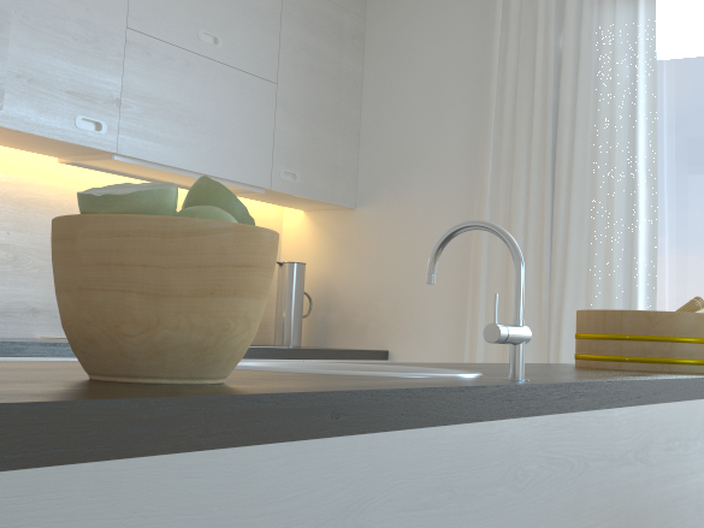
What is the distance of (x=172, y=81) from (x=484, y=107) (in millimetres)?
1284

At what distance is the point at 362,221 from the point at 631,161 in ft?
4.03

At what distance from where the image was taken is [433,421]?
109 cm

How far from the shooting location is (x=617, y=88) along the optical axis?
393 centimetres

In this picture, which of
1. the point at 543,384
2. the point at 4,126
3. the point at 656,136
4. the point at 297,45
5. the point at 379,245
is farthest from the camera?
the point at 379,245

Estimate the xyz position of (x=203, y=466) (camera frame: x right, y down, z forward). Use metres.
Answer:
(-0.11, 0.15, 0.80)

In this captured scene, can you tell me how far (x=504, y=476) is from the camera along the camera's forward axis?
1.23 metres

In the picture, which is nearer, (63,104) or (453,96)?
(63,104)

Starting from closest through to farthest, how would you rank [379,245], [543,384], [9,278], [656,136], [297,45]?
[543,384] < [9,278] < [656,136] < [297,45] < [379,245]

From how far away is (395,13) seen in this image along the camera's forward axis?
460 cm

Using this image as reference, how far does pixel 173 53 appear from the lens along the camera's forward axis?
12.1 feet

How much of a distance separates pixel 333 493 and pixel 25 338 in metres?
2.84

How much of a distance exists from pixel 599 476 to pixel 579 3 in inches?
116

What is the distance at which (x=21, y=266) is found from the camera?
12.0 ft

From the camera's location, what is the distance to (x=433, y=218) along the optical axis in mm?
4409

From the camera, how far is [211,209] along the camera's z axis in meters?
0.97

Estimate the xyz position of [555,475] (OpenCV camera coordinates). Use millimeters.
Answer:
(260, 270, 1357)

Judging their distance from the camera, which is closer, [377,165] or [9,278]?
[9,278]

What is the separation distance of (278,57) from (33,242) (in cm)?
118

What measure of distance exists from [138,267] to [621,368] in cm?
174

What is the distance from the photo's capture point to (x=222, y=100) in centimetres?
388

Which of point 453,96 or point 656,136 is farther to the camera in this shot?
point 453,96

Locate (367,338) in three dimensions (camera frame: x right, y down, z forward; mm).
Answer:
(69, 315, 4540)
